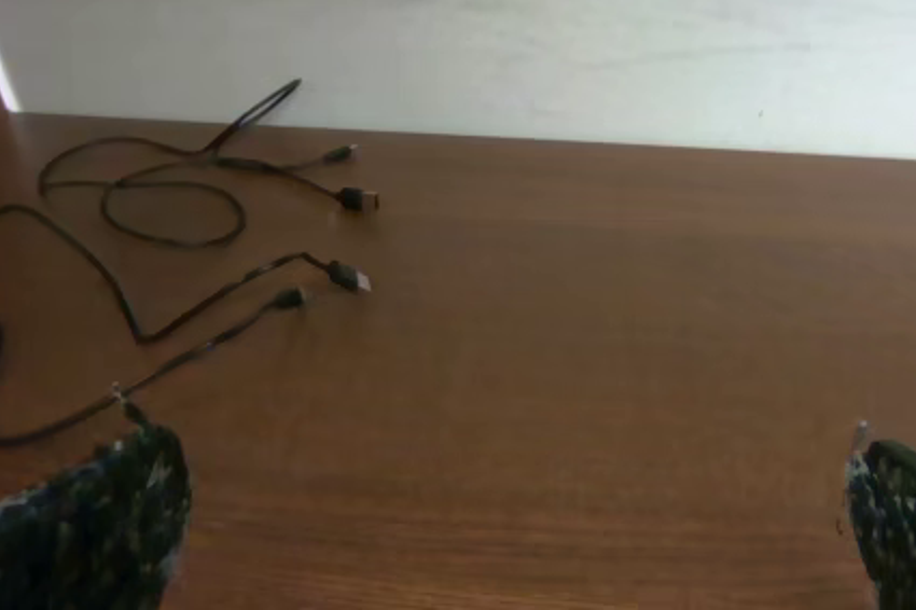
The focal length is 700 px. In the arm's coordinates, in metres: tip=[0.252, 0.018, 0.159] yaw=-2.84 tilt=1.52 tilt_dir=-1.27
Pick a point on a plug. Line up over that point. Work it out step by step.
Plug: pixel (345, 274)
Where the gripper would land: below the picture
Error right in the picture ≈ -0.111 m
Error up in the picture ≈ 0.275 m
Picture right, in the arm's axes = (cos(yaw), sin(yaw)) = (cos(-2.84), sin(-2.84)) = (-0.955, -0.297)
Picture up, in the arm's axes = (-sin(yaw), cos(yaw)) = (0.297, -0.955)
Move = error right × picture right + error up × picture up = -0.111 × (-0.955, -0.297) + 0.275 × (0.297, -0.955) = (0.188, -0.230) m
New position = tip + move = (0.252, 0.018) + (0.188, -0.230) = (0.440, -0.212) m
Length of the move = √(0.188² + (-0.230)²) = 0.297 m
Lined up already (within 0.02 m)? 0.297 ≥ 0.02, so no
